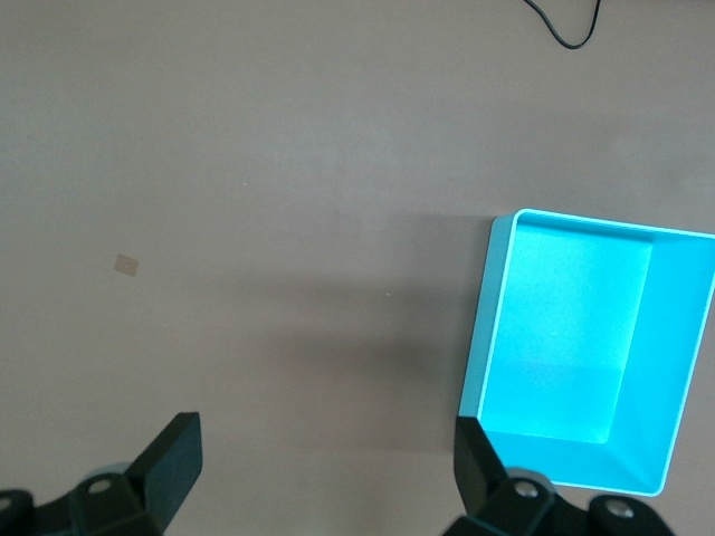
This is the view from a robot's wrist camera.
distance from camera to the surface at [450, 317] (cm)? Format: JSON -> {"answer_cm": 58.8}
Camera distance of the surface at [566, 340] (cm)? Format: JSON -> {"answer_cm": 59.4}
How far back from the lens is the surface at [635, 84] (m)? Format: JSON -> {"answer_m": 0.552}
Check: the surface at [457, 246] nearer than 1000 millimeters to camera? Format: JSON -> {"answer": true}
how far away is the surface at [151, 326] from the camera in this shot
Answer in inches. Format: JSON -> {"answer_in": 23.0}
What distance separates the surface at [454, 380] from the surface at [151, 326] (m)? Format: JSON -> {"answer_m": 0.422}
